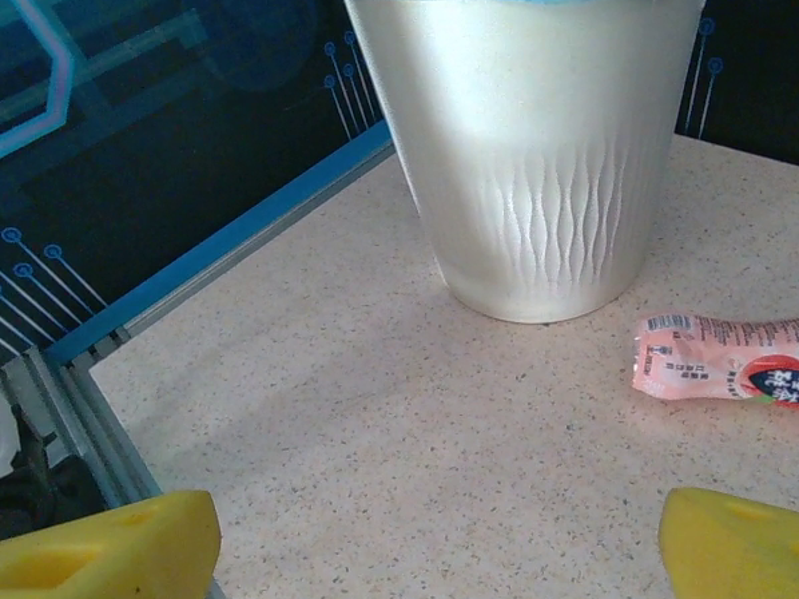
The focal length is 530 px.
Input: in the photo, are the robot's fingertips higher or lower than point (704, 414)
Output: lower
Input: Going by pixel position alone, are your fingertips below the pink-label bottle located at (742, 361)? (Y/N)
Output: Y
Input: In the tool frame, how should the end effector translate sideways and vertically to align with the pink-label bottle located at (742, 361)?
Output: 22.6cm to the right and 12.1cm down
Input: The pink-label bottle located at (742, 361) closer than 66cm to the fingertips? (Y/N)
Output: Y
